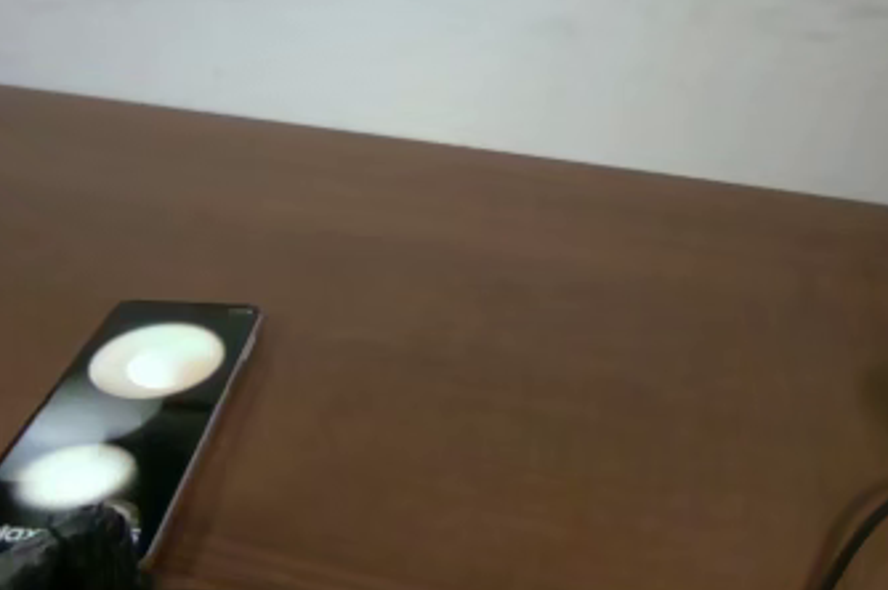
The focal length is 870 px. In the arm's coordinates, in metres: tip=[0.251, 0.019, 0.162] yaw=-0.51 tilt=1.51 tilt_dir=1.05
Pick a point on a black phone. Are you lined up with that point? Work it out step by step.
Black phone: pixel (107, 445)
Spot straight below the gripper: below the image
Error right in the image ≈ -0.165 m
Error up in the image ≈ 0.188 m
Image right, in the arm's axes = (cos(yaw), sin(yaw)) = (cos(-0.51), sin(-0.51)) = (0.873, -0.488)
Image up, in the arm's axes = (-sin(yaw), cos(yaw)) = (0.488, 0.873)
Move = error right × image right + error up × image up = -0.165 × (0.873, -0.488) + 0.188 × (0.488, 0.873) = (-0.052, 0.245) m
Goal = tip + move = (0.251, 0.019) + (-0.052, 0.245) = (0.199, 0.264) m
Distance to move = √((-0.052)² + 0.245²) = 0.250 m
Lined up (within 0.02 m)? 0.250 ≥ 0.02, so no
